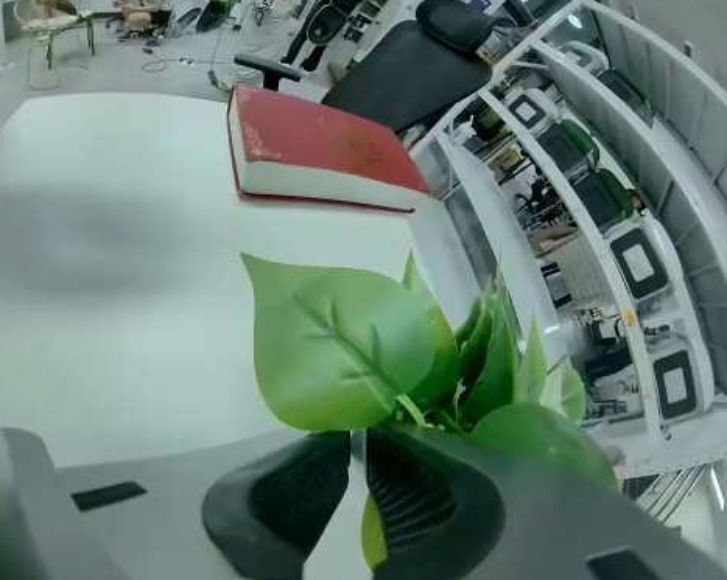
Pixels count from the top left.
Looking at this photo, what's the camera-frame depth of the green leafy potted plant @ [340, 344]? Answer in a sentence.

The distance from the camera to the green leafy potted plant @ [340, 344] is 9.5 cm.

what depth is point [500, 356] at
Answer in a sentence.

From where the picture was taken, point [500, 356] is about 10.8 cm away.

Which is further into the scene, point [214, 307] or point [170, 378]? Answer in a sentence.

For point [214, 307] versus point [170, 378], the deeper object is point [214, 307].

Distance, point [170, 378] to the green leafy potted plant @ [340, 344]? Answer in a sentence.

The green leafy potted plant @ [340, 344] lies at a distance from point [170, 378] of about 13.9 cm.

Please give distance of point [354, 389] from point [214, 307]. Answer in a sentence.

Point [214, 307] lies at a distance from point [354, 389] of about 14.2 cm.

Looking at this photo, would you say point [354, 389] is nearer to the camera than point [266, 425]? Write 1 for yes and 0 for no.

1

